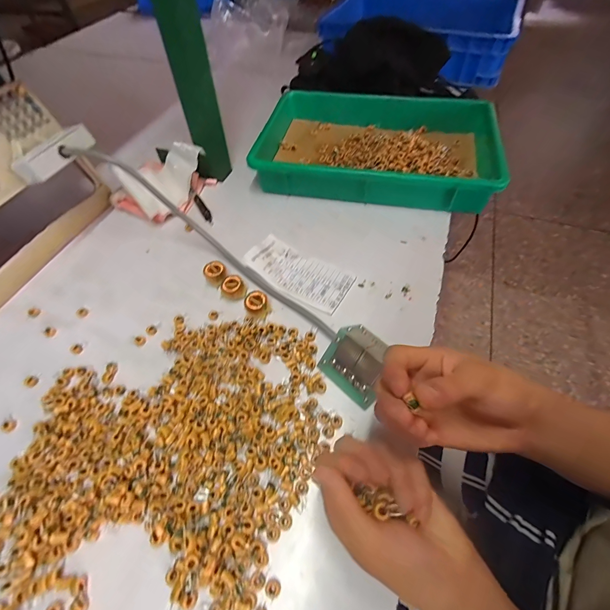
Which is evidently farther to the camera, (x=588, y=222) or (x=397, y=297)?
(x=588, y=222)

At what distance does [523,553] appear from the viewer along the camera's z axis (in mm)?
428

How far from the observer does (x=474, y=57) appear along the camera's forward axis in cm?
66.4

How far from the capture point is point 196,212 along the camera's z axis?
0.506m

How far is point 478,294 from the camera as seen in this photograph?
1.280 meters

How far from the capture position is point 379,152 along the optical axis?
0.511 meters

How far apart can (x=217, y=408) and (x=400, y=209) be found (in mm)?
379

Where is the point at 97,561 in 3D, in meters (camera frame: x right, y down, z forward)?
(-0.168, 0.208, 0.258)

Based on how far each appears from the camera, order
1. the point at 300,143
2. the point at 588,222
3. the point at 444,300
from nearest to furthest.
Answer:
1. the point at 300,143
2. the point at 444,300
3. the point at 588,222

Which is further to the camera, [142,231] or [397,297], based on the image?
[142,231]

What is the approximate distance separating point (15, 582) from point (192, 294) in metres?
0.295

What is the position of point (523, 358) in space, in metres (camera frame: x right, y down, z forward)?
(0.770, 0.190, 1.123)

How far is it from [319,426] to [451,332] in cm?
99.6

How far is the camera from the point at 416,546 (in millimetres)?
202

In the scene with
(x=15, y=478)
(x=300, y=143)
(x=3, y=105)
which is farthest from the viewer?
(x=300, y=143)

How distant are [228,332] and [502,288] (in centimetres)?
126.6

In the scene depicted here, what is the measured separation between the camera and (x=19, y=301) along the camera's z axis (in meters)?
0.412

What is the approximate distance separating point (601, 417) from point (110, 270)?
58.8cm

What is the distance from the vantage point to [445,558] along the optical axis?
207 mm

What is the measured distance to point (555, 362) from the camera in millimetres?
1110

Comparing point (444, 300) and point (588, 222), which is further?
point (588, 222)

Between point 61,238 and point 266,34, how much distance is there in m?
0.855

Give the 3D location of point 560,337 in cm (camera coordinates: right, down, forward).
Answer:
(93.0, 11.7, 116.0)
